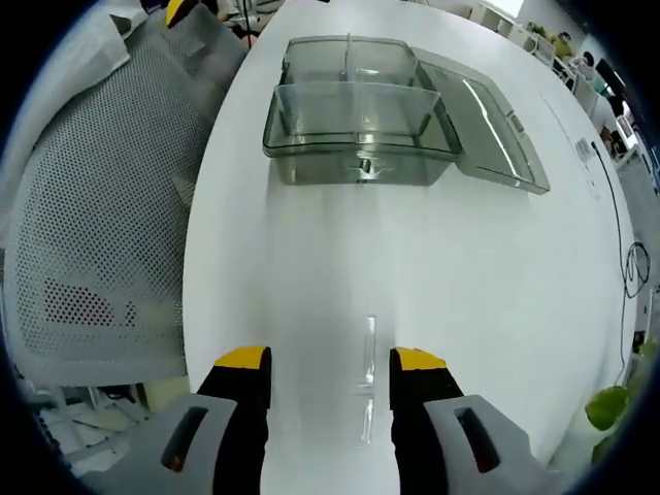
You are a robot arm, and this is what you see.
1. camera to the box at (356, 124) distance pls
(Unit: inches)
The depth is 6.0 inches.
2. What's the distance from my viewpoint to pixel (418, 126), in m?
Around 0.146 meters.
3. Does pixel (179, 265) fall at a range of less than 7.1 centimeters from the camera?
no
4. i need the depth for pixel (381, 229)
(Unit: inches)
I'd estimate 5.6 inches.
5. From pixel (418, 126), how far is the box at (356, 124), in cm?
About 5.1 centimeters apart.
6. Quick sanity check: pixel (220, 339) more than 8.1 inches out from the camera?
no
